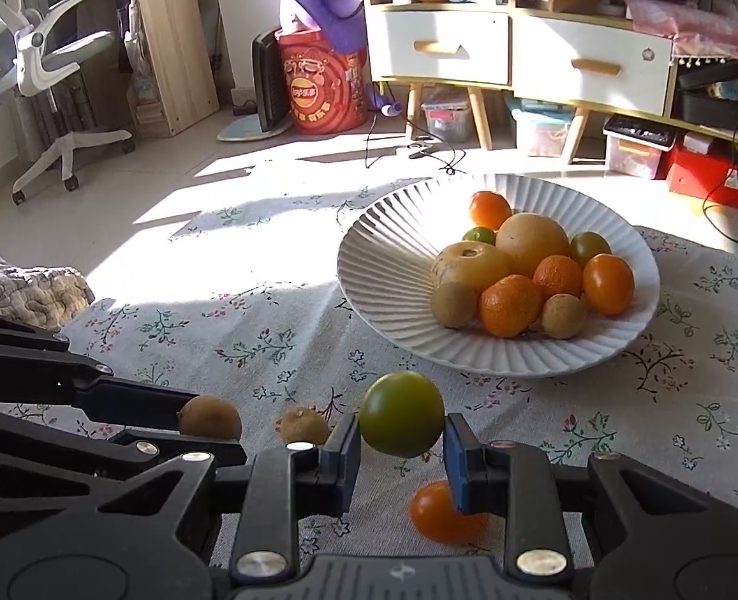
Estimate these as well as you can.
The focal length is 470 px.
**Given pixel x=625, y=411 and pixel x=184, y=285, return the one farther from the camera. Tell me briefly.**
Comparing pixel x=625, y=411 with pixel x=184, y=285, the object at greater depth is pixel x=184, y=285.

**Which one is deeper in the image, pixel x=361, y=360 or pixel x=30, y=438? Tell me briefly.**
Between pixel x=30, y=438 and pixel x=361, y=360, the object deeper in the scene is pixel x=361, y=360.

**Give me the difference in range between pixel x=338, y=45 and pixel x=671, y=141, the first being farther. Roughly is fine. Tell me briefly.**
The range offset of pixel x=338, y=45 beyond pixel x=671, y=141 is 281mm.

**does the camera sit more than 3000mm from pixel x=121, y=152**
No

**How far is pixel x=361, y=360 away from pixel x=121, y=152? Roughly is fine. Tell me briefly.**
Measured point to point, pixel x=361, y=360 and pixel x=121, y=152 are 1790mm apart.

